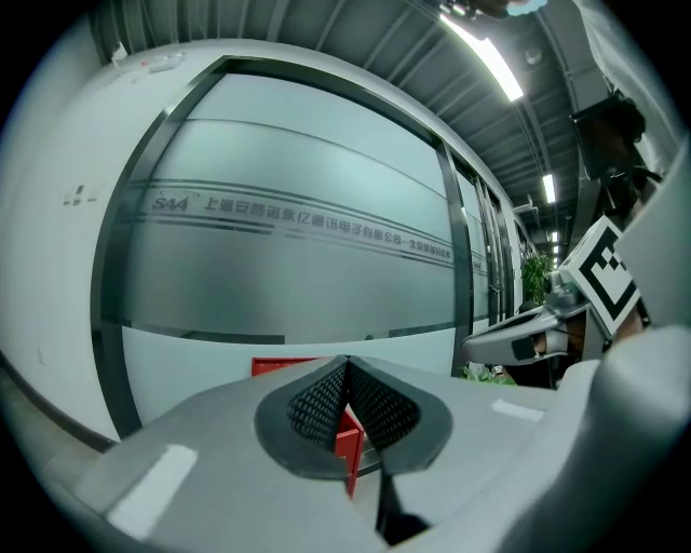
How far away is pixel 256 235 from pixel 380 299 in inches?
27.07

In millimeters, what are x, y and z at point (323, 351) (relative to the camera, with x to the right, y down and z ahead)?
(-105, 354, 727)

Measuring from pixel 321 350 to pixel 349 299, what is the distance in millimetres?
278

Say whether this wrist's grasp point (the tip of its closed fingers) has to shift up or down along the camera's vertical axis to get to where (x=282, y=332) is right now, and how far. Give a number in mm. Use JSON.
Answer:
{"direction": "down", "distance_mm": 185}

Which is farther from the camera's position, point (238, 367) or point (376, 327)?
point (376, 327)

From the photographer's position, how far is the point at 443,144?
1.245m

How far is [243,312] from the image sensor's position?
59.8 centimetres

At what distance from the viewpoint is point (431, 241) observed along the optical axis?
1092 mm

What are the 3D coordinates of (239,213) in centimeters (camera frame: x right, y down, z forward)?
(-45.9, -27.5, 60.6)

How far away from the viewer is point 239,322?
1.927 ft

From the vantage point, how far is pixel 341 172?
2.697 feet

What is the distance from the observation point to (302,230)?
0.721 meters

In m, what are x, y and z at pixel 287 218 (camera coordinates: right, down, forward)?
(-0.262, -0.264, 0.694)

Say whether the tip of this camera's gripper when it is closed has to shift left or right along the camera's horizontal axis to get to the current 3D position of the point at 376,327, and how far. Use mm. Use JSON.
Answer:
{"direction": "right", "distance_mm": 158}

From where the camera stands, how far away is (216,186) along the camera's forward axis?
0.561 m

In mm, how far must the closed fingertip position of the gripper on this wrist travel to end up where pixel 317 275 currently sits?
645

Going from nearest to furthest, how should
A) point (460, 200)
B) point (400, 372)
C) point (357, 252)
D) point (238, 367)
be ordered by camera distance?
point (400, 372) < point (238, 367) < point (357, 252) < point (460, 200)

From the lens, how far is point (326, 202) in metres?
0.777

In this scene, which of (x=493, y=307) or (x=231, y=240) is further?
(x=493, y=307)

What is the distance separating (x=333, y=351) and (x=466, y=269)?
118.0cm

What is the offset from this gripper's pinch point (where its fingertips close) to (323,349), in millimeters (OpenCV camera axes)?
(-112, 289, 617)

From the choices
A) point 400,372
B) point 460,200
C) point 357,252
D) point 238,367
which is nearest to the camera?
point 400,372

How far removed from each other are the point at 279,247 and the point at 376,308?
1.878ft

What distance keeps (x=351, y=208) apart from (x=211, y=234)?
679 millimetres

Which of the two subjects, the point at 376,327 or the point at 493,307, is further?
the point at 493,307

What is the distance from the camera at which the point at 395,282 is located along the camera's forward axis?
36.39 inches

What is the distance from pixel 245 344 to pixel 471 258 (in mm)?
1605
